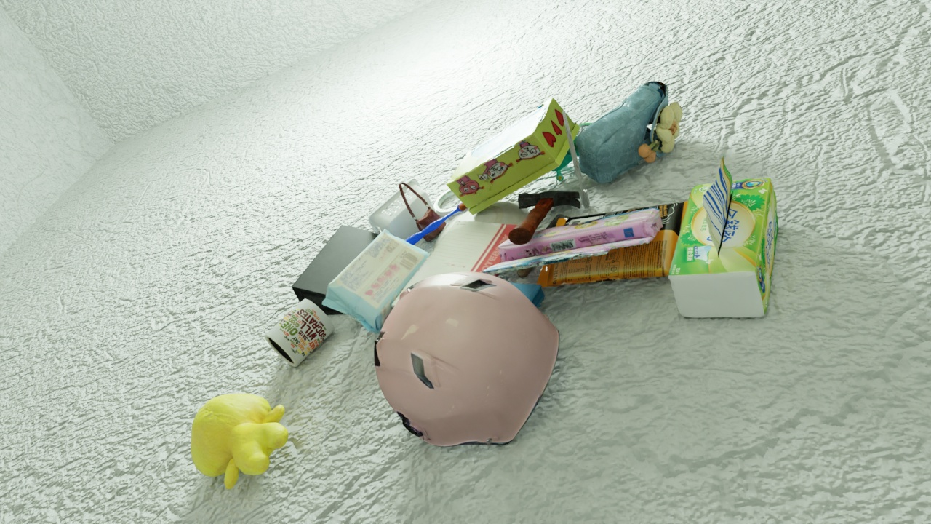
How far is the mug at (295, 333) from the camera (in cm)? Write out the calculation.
Edges: (278, 353), (322, 310)
Real size ≈ 10.5 cm
Size in the image = sqrt((322 - 278)^2 + (353 - 310)^2) = 62 px
Focal length ≈ 670 px
Distance = focal length * real size / size in the image = 670 * 10.5 / 62 = 113.5 cm
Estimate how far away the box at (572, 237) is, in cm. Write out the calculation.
Edges: (500, 254), (662, 224)
Real size ≈ 22.9 cm
Size in the image = sqrt((662 - 500)^2 + (254 - 224)^2) = 165 px
Distance = focal length * real size / size in the image = 670 * 22.9 / 165 = 93.0 cm
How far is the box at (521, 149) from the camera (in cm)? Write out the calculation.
Edges: (457, 196), (572, 120)
Real size ≈ 23.9 cm
Size in the image = sqrt((572 - 457)^2 + (196 - 120)^2) = 138 px
Distance = focal length * real size / size in the image = 670 * 23.9 / 138 = 116.0 cm
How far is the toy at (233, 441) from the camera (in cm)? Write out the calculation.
Edges: (191, 439), (287, 439)
Real size ≈ 14.0 cm
Size in the image = 287 - 191 = 96 px
Distance = focal length * real size / size in the image = 670 * 14.0 / 96 = 97.7 cm
